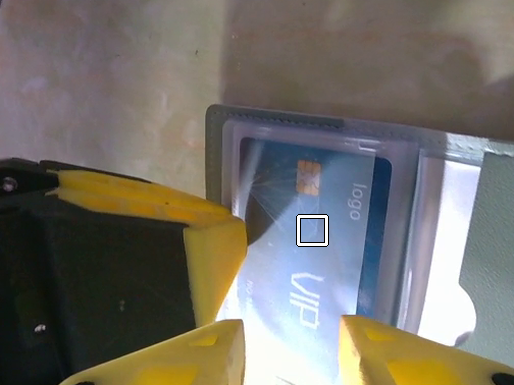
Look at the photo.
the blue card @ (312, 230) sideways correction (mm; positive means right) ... 8
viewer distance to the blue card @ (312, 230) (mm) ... 135
